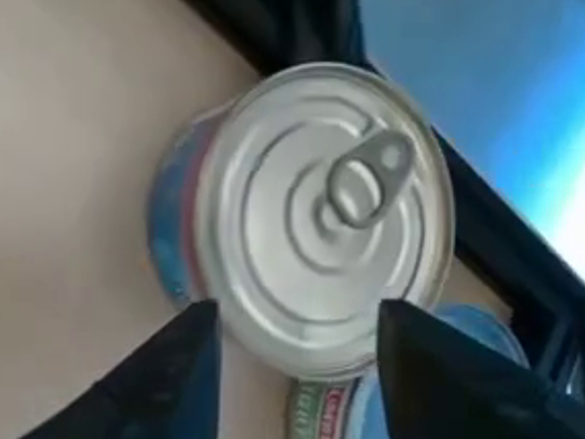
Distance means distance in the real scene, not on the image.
Between point (305, 244) and point (174, 244), how far is it? Reply in plain English.
Close to 3.5 cm.

Can you measure point (7, 3) to point (182, 336)? Reply in plain English.
That's roughly 12.7 cm.

What is the depth value of point (147, 355)? Reply in plain English.
Approximately 8.3 cm.

Could you estimate how far point (7, 3) is from the camera? Reply in plain English.
It's about 17.4 cm away.

